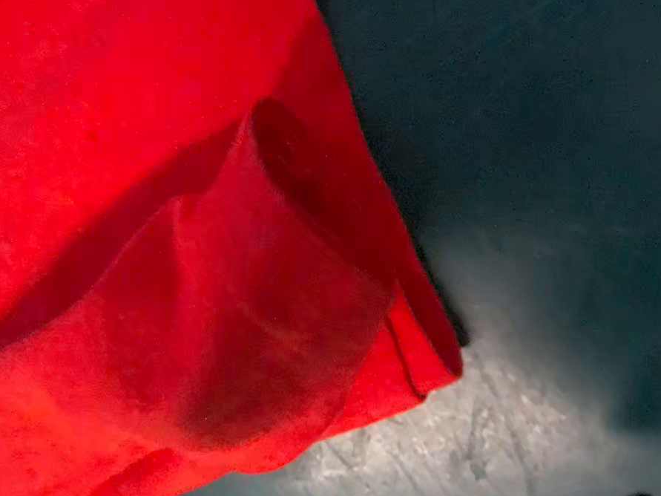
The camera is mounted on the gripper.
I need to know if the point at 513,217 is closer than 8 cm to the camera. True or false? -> false
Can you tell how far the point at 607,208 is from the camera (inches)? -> 3.8 in
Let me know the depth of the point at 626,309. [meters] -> 0.100 m
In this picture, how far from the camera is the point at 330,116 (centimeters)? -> 11.4 cm
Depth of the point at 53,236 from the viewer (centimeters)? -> 15.4 cm
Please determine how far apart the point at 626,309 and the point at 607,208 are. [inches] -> 0.8 in
